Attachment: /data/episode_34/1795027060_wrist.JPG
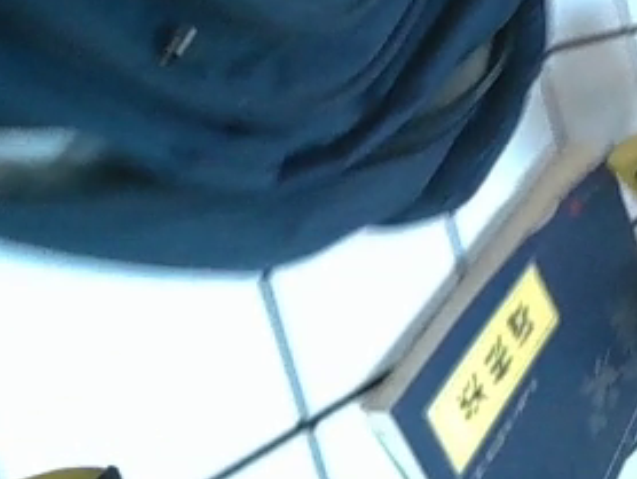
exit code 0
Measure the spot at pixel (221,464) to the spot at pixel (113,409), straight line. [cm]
Close to 4 cm.
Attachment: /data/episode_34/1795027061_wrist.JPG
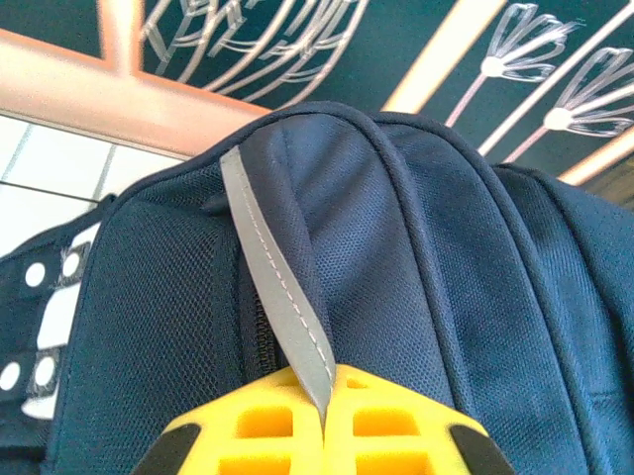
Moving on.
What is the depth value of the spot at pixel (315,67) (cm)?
It's 48 cm away.
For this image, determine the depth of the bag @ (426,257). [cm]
Somewhere near 12 cm.
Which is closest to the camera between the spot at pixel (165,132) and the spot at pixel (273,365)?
It's the spot at pixel (273,365).
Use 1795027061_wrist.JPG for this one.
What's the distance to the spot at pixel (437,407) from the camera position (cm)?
7 cm from the camera.
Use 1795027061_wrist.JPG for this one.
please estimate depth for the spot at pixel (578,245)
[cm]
13 cm, roughly.
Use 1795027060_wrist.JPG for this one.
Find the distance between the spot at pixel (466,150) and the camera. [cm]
Looks like 28 cm.
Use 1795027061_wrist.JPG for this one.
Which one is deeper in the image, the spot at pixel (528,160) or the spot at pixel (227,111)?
The spot at pixel (528,160).
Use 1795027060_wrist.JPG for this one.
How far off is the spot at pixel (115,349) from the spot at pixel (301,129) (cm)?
My estimate is 8 cm.
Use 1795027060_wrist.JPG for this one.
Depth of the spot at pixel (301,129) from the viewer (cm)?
Its depth is about 24 cm.
